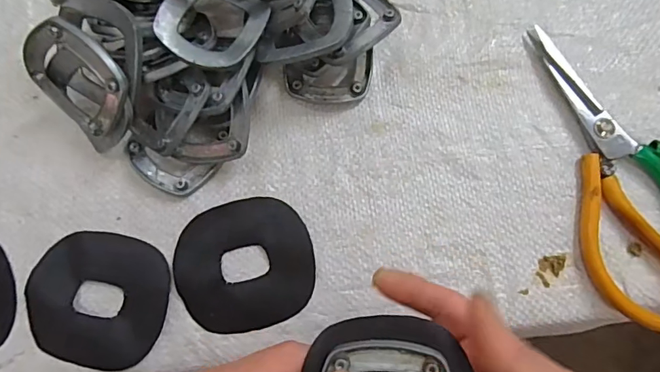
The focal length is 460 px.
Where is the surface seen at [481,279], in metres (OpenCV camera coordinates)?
(0.091, 0.056, 0.276)

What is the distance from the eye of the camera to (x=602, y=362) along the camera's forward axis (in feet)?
3.003

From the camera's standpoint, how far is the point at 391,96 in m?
0.298

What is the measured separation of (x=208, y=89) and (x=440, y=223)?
0.160m

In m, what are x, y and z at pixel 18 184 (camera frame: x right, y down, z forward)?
(-0.197, -0.001, 0.292)

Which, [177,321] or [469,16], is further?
[469,16]

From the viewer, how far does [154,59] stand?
275 mm

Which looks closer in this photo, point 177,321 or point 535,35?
point 177,321

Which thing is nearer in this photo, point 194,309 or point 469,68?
point 194,309

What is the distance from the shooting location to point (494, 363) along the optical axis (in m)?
0.190

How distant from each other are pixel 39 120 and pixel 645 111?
1.278 ft

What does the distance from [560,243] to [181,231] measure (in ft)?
0.757

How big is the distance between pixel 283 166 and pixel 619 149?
20.6 centimetres

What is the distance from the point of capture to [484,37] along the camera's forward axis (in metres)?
0.303

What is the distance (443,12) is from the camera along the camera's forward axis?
309mm

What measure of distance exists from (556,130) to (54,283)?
1.055 ft

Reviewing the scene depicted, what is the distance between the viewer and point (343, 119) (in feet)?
0.973

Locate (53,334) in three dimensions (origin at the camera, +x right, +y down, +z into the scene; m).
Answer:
(-0.161, 0.086, 0.268)

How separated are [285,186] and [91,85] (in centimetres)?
13.2

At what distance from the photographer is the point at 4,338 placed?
0.887 feet

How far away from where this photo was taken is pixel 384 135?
0.294 metres
